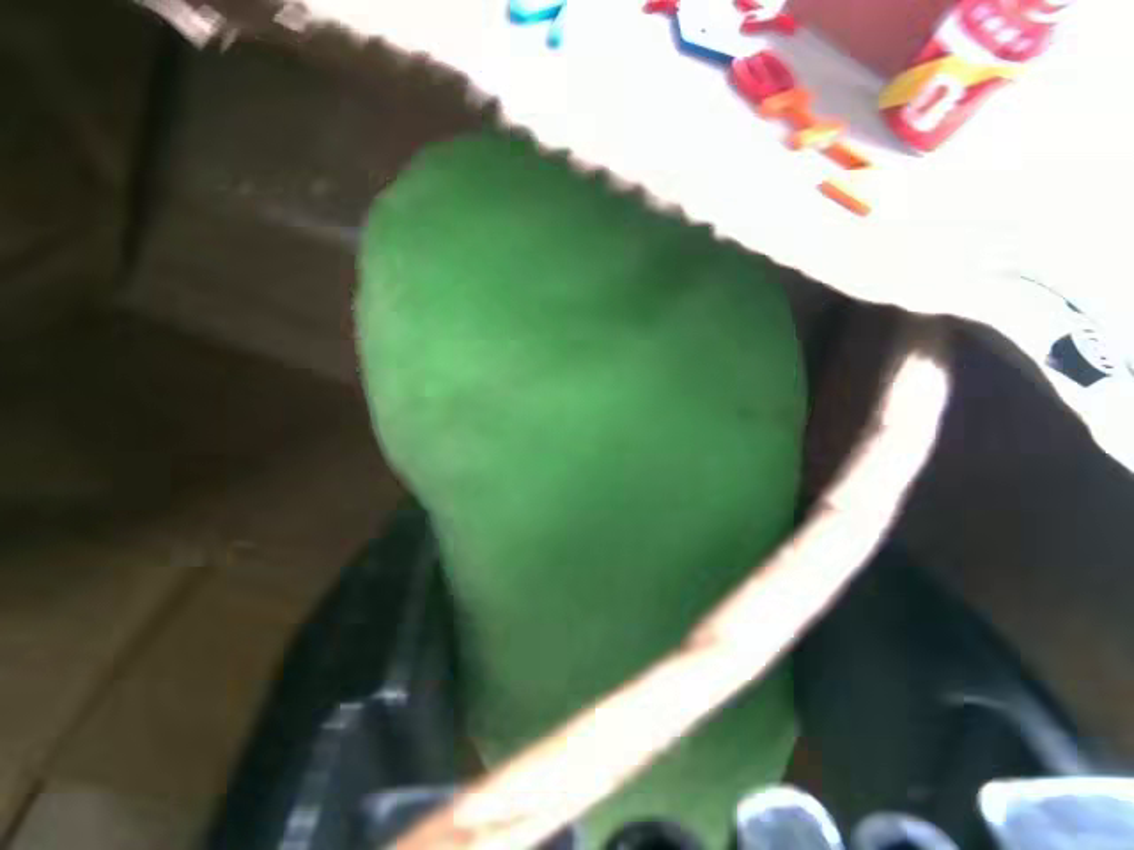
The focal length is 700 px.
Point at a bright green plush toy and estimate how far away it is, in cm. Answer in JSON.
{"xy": [585, 461], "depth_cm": 6.6}
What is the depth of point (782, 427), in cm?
7.2
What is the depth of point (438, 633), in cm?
6.6
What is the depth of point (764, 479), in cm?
7.0
